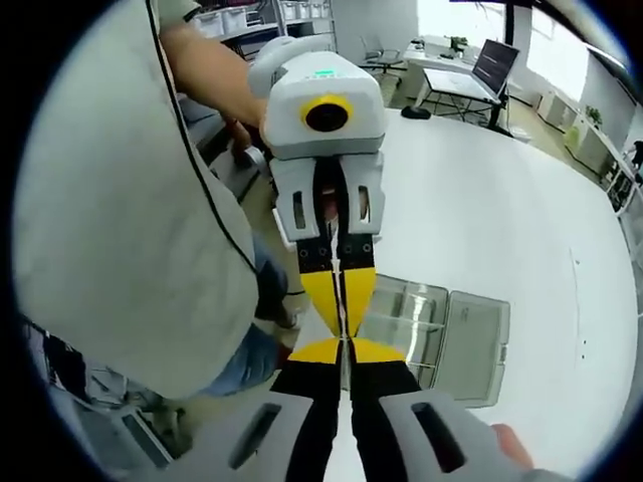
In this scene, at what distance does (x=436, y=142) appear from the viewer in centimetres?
49.7

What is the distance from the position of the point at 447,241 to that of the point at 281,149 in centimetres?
32.5

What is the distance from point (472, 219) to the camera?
14.16 inches

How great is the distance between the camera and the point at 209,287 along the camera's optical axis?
0.215m

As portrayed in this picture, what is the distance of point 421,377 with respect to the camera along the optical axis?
0.237 metres

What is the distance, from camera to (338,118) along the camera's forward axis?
10.0cm

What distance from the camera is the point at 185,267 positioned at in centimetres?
17.4

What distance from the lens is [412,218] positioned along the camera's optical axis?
14.89 inches

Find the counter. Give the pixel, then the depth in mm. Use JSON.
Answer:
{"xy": [502, 211], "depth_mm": 360}

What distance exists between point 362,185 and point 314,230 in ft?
0.147

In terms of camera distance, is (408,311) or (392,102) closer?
(408,311)

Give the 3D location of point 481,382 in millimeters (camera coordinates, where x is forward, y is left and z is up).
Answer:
(207, -210, -201)

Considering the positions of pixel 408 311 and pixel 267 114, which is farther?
pixel 408 311

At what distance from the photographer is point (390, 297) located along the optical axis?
310 millimetres

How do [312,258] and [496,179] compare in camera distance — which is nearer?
[312,258]

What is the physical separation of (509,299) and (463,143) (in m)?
0.459

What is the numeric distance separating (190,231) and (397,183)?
39.2 cm

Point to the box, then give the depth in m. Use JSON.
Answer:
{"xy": [442, 336], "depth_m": 0.230}

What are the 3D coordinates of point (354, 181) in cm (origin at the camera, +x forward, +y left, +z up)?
(14.1, -1.1, 4.4)
